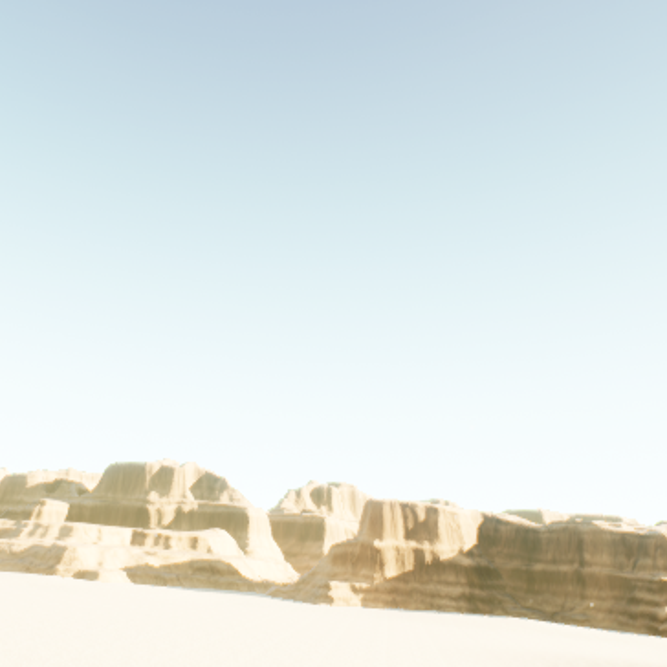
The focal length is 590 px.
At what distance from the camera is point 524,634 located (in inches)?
2760

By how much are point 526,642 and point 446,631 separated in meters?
7.68

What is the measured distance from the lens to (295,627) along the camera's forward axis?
53.7 m

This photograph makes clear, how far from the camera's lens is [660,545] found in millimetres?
88630

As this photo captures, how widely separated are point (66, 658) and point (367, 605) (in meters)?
62.8

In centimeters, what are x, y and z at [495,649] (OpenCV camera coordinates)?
(1212, 2529, 5246)

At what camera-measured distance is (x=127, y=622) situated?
1771 inches

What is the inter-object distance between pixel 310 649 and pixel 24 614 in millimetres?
21658

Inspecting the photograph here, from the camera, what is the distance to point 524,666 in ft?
144

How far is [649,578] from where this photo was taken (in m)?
86.6

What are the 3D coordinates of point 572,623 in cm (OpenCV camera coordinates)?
(2920, 3702, 8511)

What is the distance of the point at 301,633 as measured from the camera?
49.8 m

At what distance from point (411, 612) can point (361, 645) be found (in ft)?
121

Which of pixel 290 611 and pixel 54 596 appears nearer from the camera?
pixel 54 596

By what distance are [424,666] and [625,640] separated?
146 ft

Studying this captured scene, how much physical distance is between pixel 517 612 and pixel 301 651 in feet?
189

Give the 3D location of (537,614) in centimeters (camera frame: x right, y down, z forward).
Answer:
(2583, 3741, 8790)

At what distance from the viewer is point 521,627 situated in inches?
2934

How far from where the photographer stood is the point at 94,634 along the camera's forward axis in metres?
36.7

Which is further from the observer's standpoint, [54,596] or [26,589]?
[26,589]
